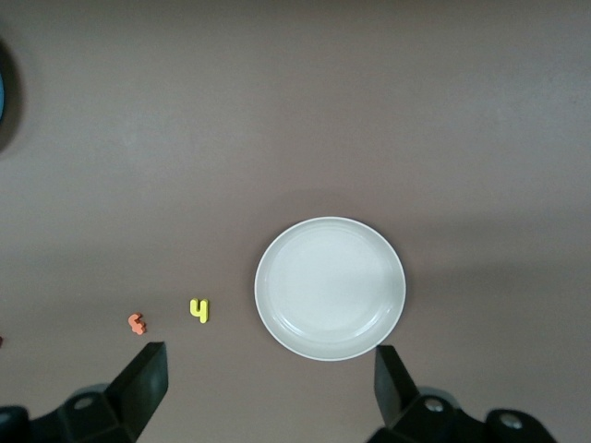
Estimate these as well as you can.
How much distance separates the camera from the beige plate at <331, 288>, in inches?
19.3
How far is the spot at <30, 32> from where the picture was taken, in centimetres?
46.3
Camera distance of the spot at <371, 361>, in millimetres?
507
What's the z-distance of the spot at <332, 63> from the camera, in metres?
0.449
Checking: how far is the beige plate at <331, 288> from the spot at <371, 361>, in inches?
4.9
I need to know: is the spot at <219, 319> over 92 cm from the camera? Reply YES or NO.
NO
